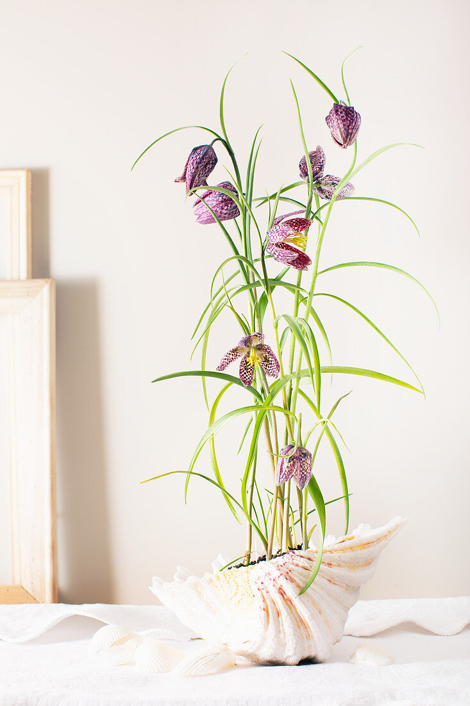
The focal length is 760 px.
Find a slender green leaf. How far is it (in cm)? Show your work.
Pixel: (336, 459)
Edges: (301, 389), (346, 532)
Size in pixels = √((346 - 301)² + (532 - 389)²) = 150 px
True size ≈ 12.4 cm
Distance from the camera = focal length · true size / size in pixels = 760 · 12.4 / 150 = 62.8 cm
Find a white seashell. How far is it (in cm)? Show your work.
Pixel: (279, 602)
Edges: (188, 626), (401, 526)
Size in pixels = √((401 - 188)² + (626 - 526)²) = 235 px
True size ≈ 19.5 cm
Distance from the camera = focal length · true size / size in pixels = 760 · 19.5 / 235 = 63.1 cm
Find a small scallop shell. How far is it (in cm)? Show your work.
Pixel: (205, 662)
Edges: (171, 672), (234, 655)
Size in pixels = √((234 - 171)² + (672 - 655)²) = 65 px
True size ≈ 5.3 cm
Distance from the camera = focal length · true size / size in pixels = 760 · 5.3 / 65 = 62.0 cm
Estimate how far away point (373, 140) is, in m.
0.896
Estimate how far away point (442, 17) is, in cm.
89.7
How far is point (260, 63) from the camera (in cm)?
91.0
